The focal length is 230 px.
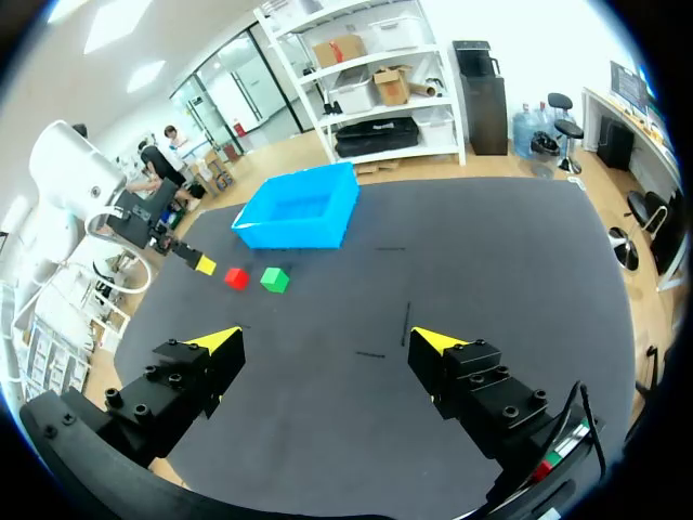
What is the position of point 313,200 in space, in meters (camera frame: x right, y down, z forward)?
(-0.047, -0.117, 0.509)

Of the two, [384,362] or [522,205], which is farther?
[522,205]

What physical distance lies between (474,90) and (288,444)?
78.85 inches

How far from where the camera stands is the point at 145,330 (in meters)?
0.448

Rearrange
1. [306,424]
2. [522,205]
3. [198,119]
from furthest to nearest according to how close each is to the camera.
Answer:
[198,119] > [522,205] > [306,424]

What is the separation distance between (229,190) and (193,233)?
98.14 inches

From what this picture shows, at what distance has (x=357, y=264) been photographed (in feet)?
1.152

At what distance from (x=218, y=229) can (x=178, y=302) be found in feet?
0.834

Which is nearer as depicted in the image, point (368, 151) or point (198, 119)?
point (368, 151)

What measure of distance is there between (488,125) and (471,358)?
1972 mm

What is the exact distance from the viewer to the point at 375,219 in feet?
1.320

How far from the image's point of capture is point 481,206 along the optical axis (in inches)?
12.87

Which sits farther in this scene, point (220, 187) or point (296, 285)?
point (220, 187)

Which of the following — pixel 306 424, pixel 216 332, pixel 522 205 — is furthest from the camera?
pixel 216 332

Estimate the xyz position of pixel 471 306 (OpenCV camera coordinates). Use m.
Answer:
(0.168, 0.065, 0.239)

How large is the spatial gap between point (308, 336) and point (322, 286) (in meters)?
0.082

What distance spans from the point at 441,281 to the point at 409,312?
0.061 meters

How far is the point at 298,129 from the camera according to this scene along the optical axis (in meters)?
3.428

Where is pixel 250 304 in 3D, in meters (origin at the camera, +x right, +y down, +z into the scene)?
(-0.147, 0.092, 0.379)

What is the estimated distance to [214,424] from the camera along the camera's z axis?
23.8 centimetres

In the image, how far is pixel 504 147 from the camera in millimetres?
1353

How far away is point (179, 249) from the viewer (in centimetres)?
28.1

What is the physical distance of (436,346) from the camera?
8.4 cm
